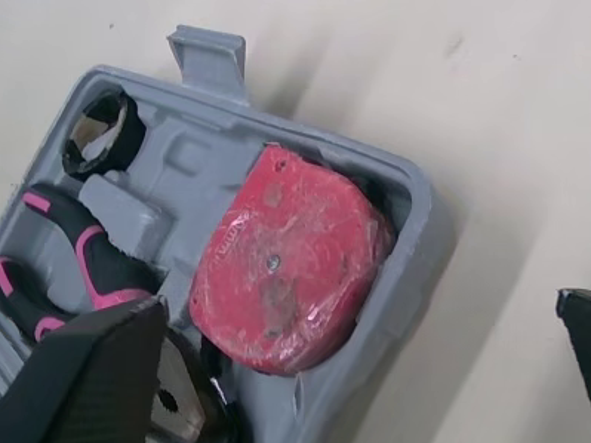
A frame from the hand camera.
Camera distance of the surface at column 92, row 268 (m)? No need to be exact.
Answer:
Close to 0.21 meters.
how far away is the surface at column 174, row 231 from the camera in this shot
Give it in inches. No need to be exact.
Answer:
8 inches or so.
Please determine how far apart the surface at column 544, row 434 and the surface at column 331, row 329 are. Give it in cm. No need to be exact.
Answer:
I'd say 5 centimeters.
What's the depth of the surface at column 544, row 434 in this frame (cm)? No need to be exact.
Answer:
Looks like 12 centimeters.
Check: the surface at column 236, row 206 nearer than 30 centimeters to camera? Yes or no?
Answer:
yes
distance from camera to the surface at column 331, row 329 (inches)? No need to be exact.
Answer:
6 inches, roughly.
